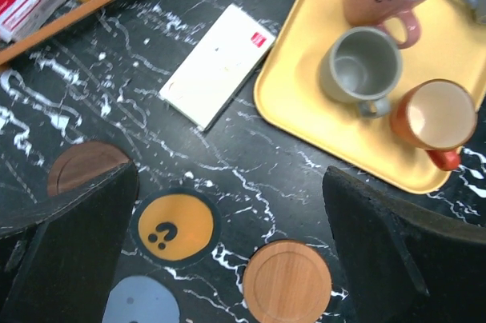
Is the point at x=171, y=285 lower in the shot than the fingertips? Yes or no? Yes.
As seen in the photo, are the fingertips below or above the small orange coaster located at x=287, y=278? Above.
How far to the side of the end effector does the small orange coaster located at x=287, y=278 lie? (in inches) 2.2in to the right.
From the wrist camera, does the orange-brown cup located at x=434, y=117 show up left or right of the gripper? Right.
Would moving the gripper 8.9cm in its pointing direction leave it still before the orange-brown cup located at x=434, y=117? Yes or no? Yes.
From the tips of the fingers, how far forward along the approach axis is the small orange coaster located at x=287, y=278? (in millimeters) 9mm.
